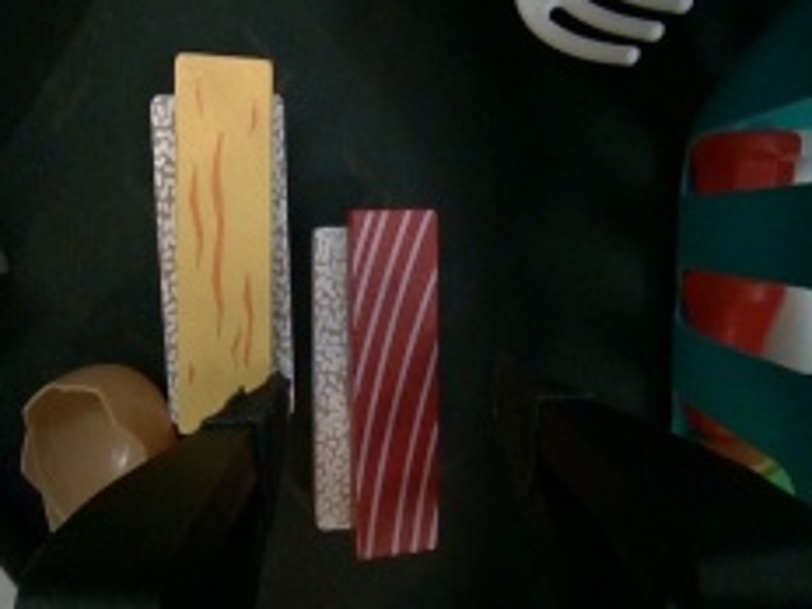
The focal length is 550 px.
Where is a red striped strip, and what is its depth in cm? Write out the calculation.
Pixel: (393, 257)
Endpoints: (351, 385), (435, 385)
Size in the image = 435 - 351 = 84 px
Physical size: about 2.4 cm
Distance = focal length * physical size / size in the image = 550 * 2.4 / 84 = 15.7 cm
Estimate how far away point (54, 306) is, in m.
0.169
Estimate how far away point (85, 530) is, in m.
0.078
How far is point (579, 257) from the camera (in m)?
0.192
